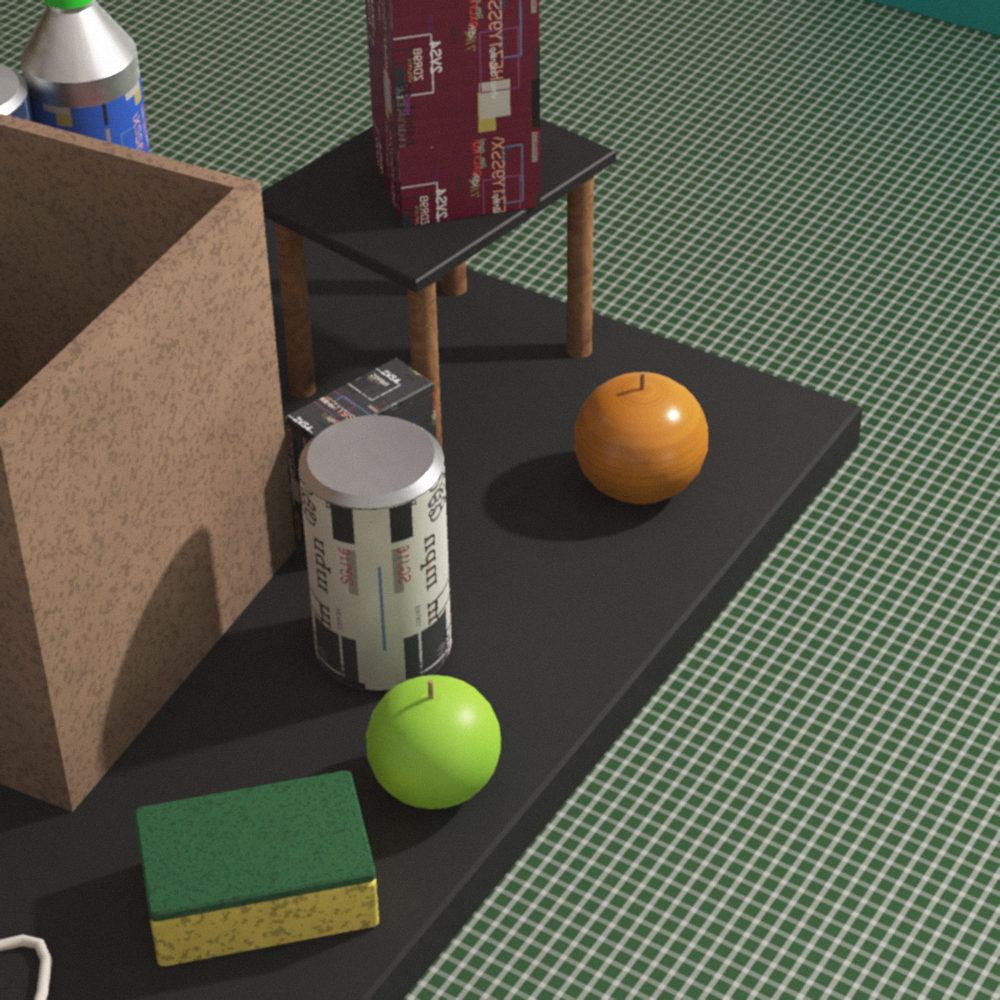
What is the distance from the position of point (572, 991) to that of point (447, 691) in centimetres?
105.2

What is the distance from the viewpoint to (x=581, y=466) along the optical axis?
3.993ft

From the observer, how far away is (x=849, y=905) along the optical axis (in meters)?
2.108

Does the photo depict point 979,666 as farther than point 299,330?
Yes

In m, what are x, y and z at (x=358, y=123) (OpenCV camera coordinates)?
(-0.188, -0.501, 3.143)

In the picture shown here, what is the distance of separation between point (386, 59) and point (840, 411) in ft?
1.051

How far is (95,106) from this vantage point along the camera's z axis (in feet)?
4.453

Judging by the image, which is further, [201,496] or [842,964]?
[842,964]

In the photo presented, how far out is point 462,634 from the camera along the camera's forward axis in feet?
3.796

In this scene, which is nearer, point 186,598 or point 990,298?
point 186,598

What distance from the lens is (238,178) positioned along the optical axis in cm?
106.9

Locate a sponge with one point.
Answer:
[256, 867]

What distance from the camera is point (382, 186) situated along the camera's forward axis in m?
1.230

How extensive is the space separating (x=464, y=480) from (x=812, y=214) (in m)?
1.794

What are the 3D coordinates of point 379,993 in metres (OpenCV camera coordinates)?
(-0.051, 0.209, 0.998)

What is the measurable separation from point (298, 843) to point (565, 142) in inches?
17.25

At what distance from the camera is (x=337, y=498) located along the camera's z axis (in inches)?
41.39

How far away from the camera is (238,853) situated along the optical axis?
3.292 feet
